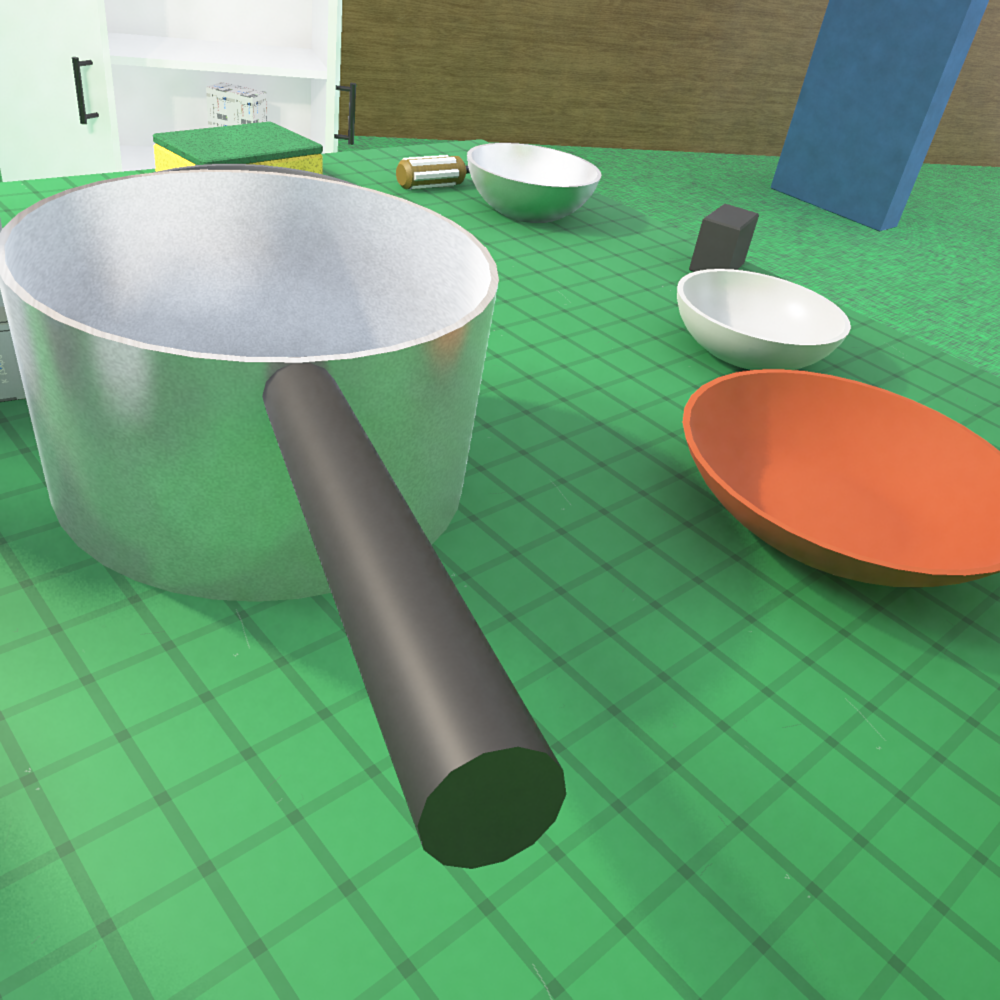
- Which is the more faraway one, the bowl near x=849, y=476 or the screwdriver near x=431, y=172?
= screwdriver
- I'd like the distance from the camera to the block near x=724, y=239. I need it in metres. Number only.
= 0.606
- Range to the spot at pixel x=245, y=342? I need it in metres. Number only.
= 0.424
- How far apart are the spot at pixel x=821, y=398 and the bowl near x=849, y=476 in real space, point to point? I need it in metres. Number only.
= 0.042
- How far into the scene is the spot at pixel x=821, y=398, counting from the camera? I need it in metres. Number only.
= 0.440
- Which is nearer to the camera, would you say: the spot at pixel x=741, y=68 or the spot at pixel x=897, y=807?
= spot at pixel x=897, y=807
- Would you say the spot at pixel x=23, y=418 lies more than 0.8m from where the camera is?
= no
